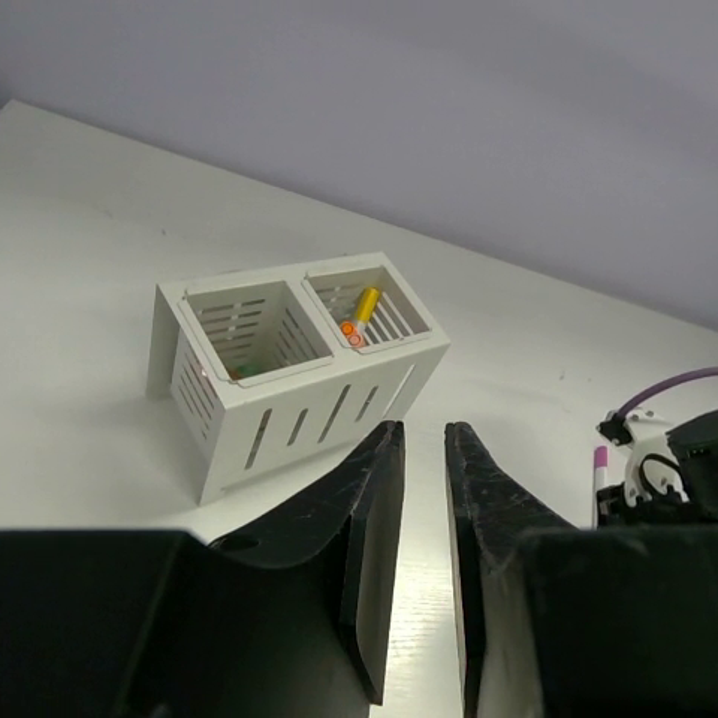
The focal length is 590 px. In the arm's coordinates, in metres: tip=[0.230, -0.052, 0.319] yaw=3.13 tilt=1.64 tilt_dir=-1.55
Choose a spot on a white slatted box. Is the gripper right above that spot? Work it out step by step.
White slatted box: pixel (319, 392)
Going straight down, the gripper lands at: (234, 710)
Gap right in the image ≈ 0.001 m
Gap up in the image ≈ 0.173 m
Image right, in the arm's axes = (cos(yaw), sin(yaw)) = (cos(3.13), sin(3.13)) = (-1.000, 0.012)
Image up, in the arm's axes = (-sin(yaw), cos(yaw)) = (-0.012, -1.000)
Move = gap right × image right + gap up × image up = 0.001 × (-1.000, 0.012) + 0.173 × (-0.012, -1.000) = (-0.003, -0.173) m
New position = tip + move = (0.230, -0.052) + (-0.003, -0.173) = (0.227, -0.225) m
Distance to move = √((-0.003)² + (-0.173)²) = 0.173 m
Lined up (within 0.02 m)? 0.173 ≥ 0.02, so no
